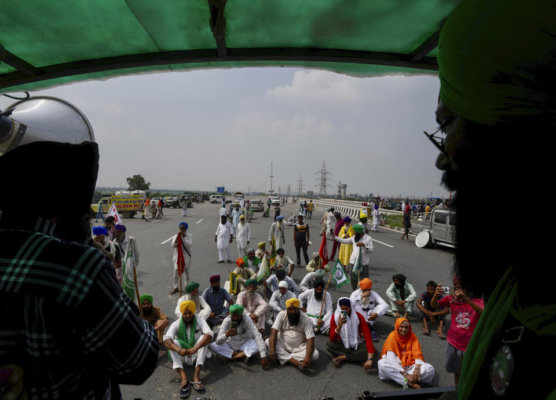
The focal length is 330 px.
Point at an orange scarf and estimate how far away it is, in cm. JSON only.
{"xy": [403, 345], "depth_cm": 402.0}
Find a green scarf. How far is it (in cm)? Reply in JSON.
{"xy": [185, 336], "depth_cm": 412.8}
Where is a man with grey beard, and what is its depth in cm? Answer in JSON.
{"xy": [292, 337], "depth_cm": 429.6}
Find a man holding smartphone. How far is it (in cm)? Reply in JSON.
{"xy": [459, 323], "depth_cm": 365.2}
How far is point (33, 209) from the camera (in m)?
1.389
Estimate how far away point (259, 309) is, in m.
4.895
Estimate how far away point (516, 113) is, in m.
1.132
